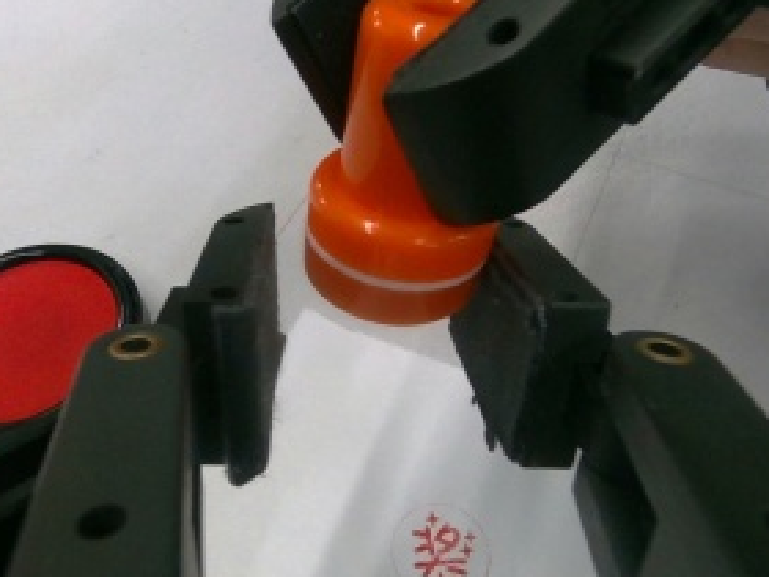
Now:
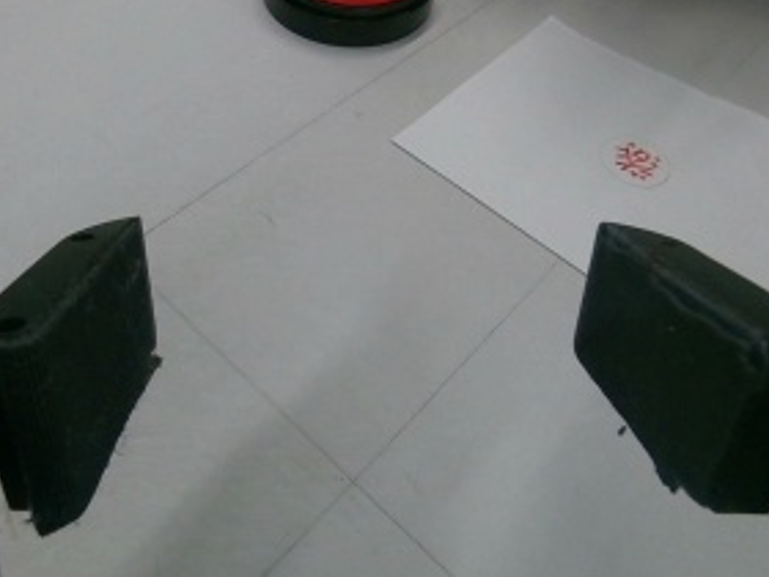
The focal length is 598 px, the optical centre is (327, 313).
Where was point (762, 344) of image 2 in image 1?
on the gripper
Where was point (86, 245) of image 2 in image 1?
on the gripper
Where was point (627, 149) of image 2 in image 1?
[426, 528]
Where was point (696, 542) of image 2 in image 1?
out of view
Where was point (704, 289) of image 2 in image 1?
on the gripper
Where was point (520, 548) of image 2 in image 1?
out of view
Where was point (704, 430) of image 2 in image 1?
on the gripper
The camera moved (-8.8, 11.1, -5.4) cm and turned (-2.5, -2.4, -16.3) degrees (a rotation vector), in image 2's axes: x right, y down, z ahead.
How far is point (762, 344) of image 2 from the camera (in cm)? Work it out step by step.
Same point in image 1: it moves with the camera, so can't triangulate
Estimated depth ≈ 6.9 cm
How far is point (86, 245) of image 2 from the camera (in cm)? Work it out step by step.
Same point in image 1: it moves with the camera, so can't triangulate
Estimated depth ≈ 9.2 cm
